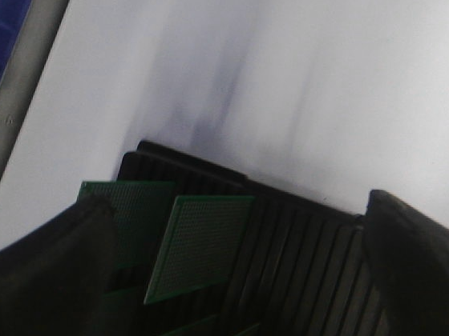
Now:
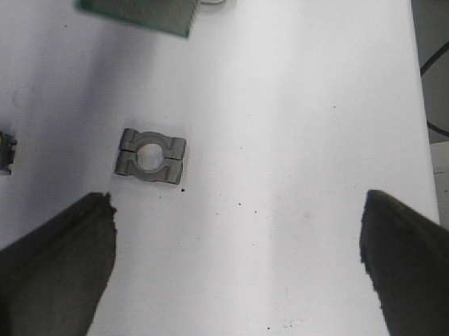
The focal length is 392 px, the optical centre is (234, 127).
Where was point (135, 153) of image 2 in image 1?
out of view
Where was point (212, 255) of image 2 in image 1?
[436, 11]
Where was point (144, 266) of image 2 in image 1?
[362, 9]
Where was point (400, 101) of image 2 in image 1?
out of view
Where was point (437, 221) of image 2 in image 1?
out of view
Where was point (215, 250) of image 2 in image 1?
[439, 7]
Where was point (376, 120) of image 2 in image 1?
out of view
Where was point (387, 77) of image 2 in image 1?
out of view
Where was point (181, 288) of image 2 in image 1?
[396, 35]
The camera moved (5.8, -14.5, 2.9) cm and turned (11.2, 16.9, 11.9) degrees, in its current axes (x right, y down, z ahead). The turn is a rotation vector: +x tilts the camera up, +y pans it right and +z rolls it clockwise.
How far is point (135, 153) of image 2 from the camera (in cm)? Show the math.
In image 1: out of view, so can't triangulate
Depth: about 32.1 cm
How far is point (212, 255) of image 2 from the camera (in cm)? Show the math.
In image 1: (436, 11)
Lens distortion: small
With the camera's turn undone = (436, 11) rotated by (-11.2, -16.9, -11.9) degrees = (285, 74)
Shift in y = 74 - 255 = -181 px
Pixels from centre = 74 - 127 = -53 px
Depth = (focal length * move down - pixels from centre * move ahead) / shift = (392 * (-14.5) - (-53) * 2.9) / (-181) = (-5684 - (-153.7)) / (-181) = -5530.3 / (-181) = 30.6 cm
